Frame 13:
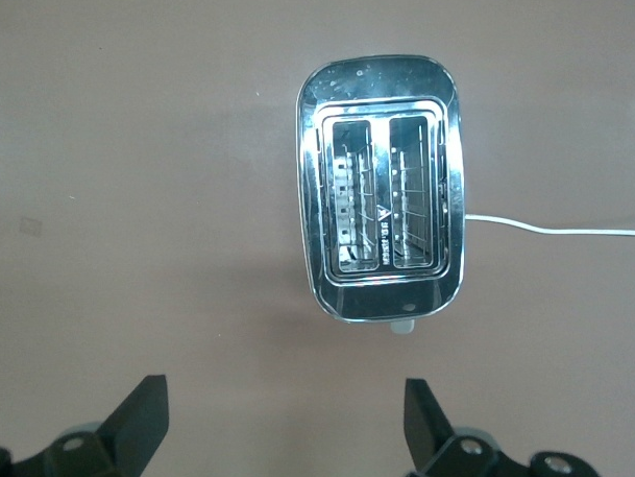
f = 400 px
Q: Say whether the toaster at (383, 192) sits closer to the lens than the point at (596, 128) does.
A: yes
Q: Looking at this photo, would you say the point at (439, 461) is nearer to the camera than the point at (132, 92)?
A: yes
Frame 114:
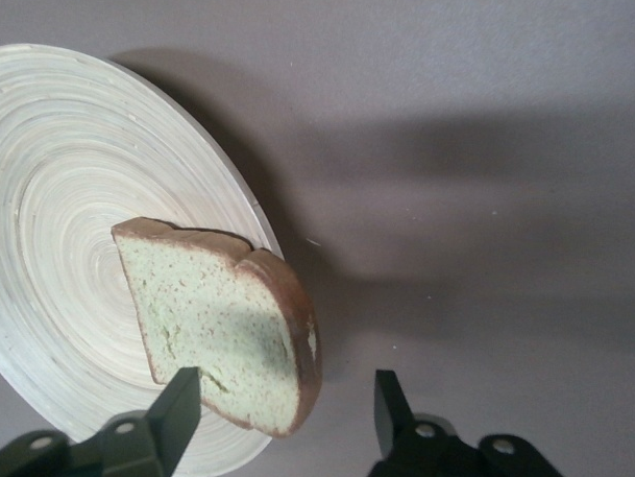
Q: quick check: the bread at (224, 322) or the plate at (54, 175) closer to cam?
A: That would be the bread.
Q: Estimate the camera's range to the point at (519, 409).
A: Roughly 226 mm from the viewpoint.
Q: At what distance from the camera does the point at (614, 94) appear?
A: Roughly 166 mm.
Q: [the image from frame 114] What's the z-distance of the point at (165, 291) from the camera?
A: Approximately 233 mm.
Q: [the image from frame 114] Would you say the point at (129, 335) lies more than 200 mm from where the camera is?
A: yes
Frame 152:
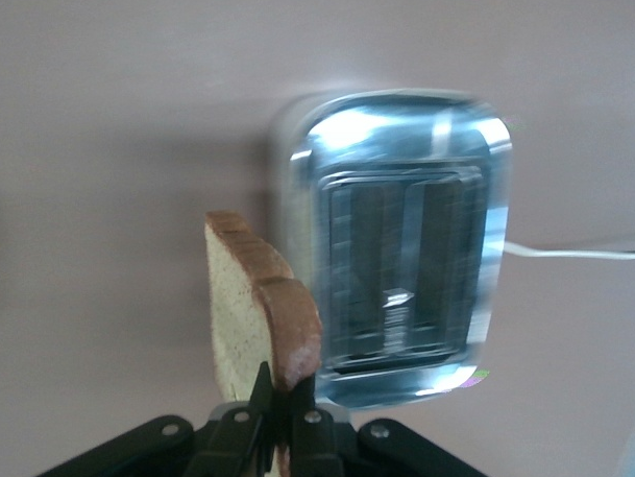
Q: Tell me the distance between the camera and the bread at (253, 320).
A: Maybe 158 mm.
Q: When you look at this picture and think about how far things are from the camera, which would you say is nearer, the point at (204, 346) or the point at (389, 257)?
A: The point at (389, 257) is closer to the camera.
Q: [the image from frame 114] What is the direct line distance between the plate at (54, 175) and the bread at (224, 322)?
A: Best guess: 168 mm.
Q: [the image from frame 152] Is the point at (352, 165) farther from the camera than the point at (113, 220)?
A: no
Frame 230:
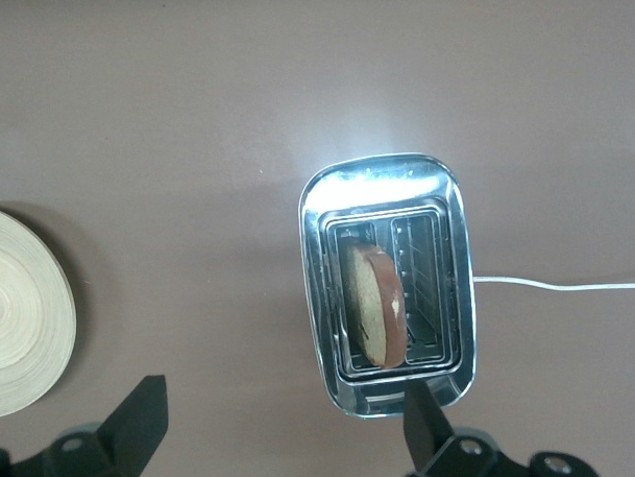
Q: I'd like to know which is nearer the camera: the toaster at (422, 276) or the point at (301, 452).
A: The toaster at (422, 276) is nearer the lens.
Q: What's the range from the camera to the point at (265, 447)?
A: The camera is 592 mm from the point at (265, 447).
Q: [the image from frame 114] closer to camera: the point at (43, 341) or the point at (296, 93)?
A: The point at (296, 93) is closest.
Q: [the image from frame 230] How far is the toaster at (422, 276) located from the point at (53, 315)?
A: About 499 mm apart.
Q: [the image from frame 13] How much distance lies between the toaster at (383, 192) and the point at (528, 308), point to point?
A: About 349 mm apart.
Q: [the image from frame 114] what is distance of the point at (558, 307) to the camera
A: That's 201 mm.
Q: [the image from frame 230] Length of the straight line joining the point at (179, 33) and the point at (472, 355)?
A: ~523 mm
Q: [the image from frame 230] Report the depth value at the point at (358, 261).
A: 370 mm from the camera.
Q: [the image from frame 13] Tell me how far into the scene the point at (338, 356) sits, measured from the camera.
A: It's roughly 589 mm from the lens.
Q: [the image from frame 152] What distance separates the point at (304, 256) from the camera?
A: Somewhere near 286 mm.
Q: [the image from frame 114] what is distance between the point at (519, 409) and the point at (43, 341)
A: Somewhere around 356 mm.
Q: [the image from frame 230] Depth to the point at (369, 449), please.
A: Depth: 591 mm.
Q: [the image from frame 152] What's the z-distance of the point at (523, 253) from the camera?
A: About 537 mm from the camera.
